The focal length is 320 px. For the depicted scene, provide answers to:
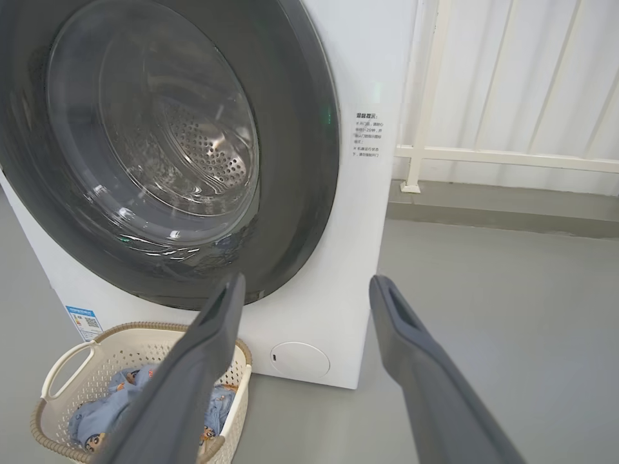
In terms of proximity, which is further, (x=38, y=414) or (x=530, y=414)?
(x=530, y=414)

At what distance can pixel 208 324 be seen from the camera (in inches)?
3.17

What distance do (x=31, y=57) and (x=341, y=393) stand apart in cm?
67.3

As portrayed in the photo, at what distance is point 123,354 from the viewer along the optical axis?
0.554 metres

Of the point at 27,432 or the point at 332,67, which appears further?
the point at 27,432

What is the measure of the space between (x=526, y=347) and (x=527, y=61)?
2.889 ft

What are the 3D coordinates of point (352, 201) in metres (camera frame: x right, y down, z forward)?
(0.051, -0.036, 0.384)

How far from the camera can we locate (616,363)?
0.647 m

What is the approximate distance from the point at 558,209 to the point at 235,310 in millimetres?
1367

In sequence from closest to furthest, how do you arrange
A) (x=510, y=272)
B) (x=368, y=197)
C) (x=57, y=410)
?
(x=368, y=197) → (x=57, y=410) → (x=510, y=272)

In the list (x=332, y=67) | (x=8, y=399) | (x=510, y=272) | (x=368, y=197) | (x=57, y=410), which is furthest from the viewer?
(x=510, y=272)

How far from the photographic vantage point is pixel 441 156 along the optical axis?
117.4 centimetres

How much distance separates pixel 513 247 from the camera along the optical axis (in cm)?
103.4

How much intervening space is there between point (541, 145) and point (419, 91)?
46.7cm

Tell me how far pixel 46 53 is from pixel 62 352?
0.589 meters

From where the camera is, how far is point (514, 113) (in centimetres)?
109.3

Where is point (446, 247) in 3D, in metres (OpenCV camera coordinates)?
(0.432, 0.050, 1.031)

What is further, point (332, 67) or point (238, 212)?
point (238, 212)

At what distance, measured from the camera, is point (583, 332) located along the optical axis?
721mm

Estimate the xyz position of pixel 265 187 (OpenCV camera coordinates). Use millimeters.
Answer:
(-50, -50, 364)

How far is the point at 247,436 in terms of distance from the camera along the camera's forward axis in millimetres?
518

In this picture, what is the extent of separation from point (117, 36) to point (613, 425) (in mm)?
945

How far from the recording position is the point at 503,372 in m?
0.631
